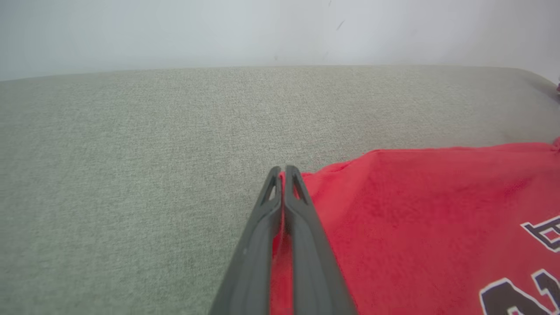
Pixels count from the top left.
The Euclidean distance from the red shirt at (416, 210) to the point at (392, 215) measures 2.2 centimeters.
Relative to the camera, the point at (392, 215) sits at a depth of 15.4 centimeters.
The camera's distance to the red shirt at (416, 210) comes out to 15.9 centimeters.
